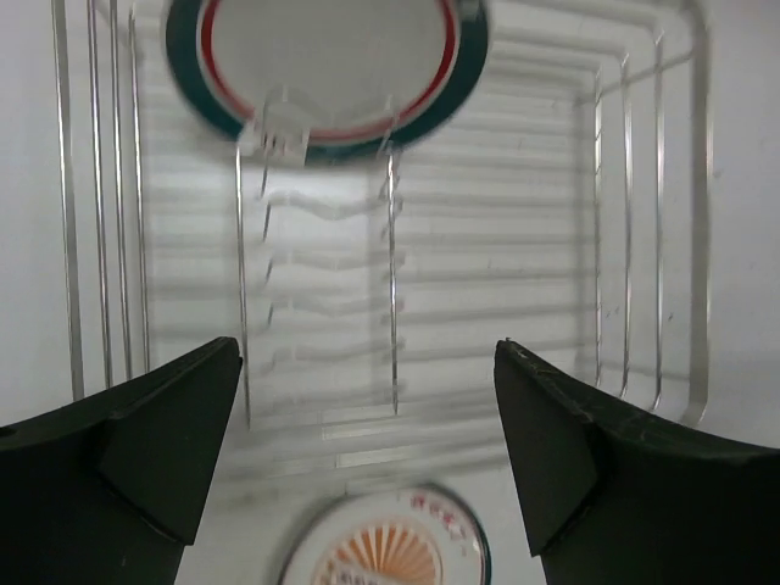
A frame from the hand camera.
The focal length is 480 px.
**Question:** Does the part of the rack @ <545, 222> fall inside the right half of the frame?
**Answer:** yes

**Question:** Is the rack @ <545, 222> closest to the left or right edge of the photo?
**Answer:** right

